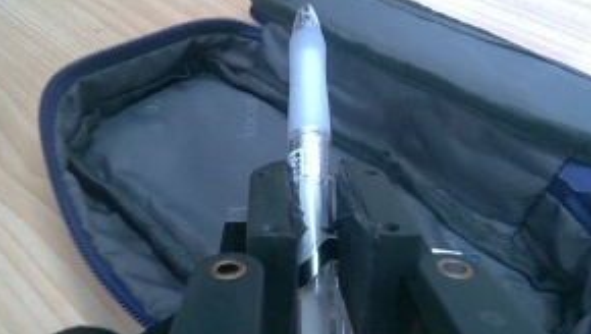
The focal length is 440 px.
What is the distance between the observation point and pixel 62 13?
0.289 metres

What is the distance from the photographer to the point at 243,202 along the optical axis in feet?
0.614

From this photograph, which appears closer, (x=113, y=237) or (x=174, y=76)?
(x=113, y=237)

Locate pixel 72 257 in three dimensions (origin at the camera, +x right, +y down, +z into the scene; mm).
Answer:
(-92, 37, 178)

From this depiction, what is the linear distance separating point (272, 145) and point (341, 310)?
0.130m

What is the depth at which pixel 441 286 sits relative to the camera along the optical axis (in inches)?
2.61

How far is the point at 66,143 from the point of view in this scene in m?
0.180

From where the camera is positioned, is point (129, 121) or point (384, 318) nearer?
point (384, 318)

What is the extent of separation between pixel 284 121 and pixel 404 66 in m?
0.062

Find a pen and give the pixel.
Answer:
(308, 123)

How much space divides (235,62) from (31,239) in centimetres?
13.1

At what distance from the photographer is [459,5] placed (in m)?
0.302

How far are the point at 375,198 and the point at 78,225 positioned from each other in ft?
0.351

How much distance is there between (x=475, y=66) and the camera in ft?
0.669

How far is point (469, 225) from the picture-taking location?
0.183 m

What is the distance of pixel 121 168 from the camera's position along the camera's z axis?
0.190 meters

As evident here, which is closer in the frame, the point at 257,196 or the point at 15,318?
the point at 257,196

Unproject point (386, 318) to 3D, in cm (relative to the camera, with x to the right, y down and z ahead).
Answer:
(1.6, 2.6, 7.7)
